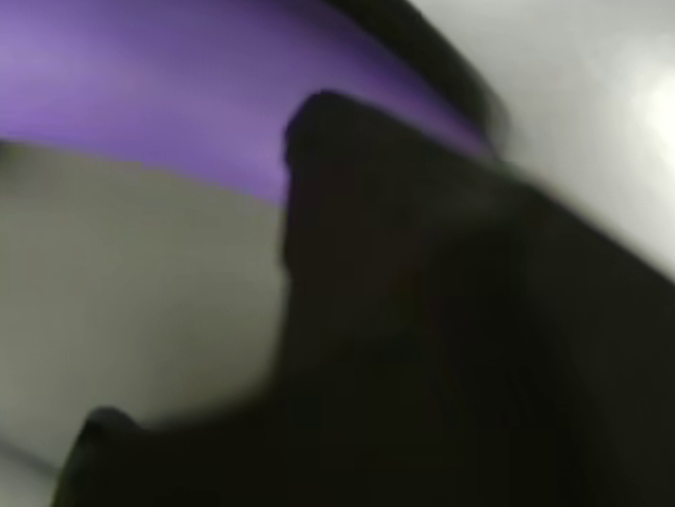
- distance camera to the point at (575, 80): 0.169 m
- depth reading for the point at (154, 231): 0.204 m
- the point at (439, 17) depth (from camera): 0.162 m
- camera depth of the point at (667, 53): 0.163 m
- distance between the point at (154, 231) and the point at (1, 202): 0.038 m
- Distance (the point at (439, 17), the point at (103, 197)): 0.086 m
- the point at (650, 166) distance from viewpoint: 0.182 m
- the point at (1, 202) z-depth: 0.201 m
